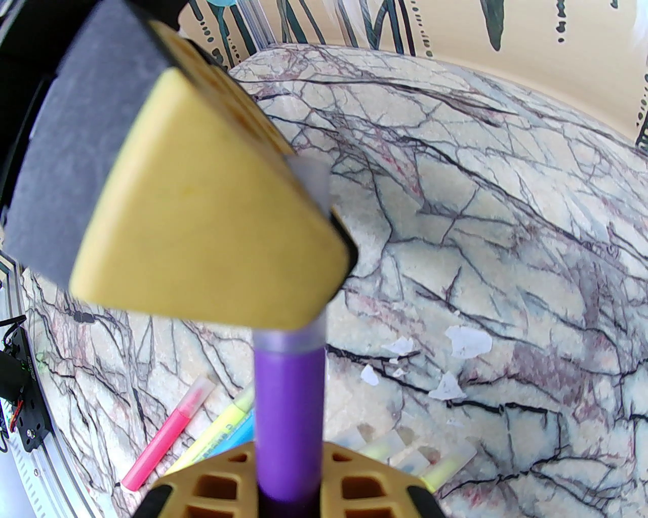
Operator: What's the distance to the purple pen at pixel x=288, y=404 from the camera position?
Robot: 6.1 cm
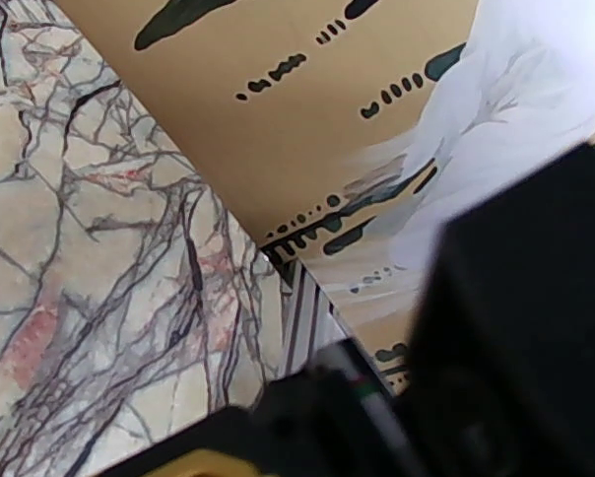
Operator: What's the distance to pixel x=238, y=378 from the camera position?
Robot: 52.0 cm
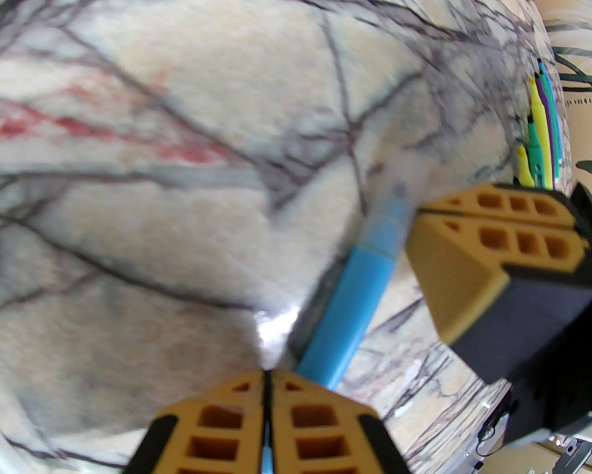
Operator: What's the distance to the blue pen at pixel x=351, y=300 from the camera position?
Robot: 9.3 cm
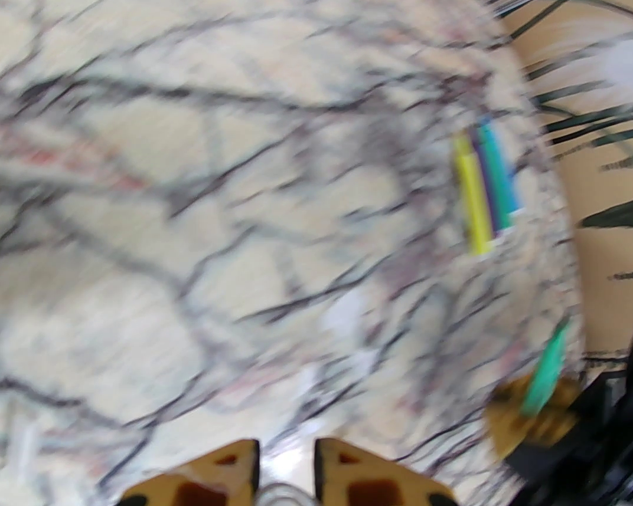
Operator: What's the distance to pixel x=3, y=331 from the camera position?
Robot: 13.3 cm
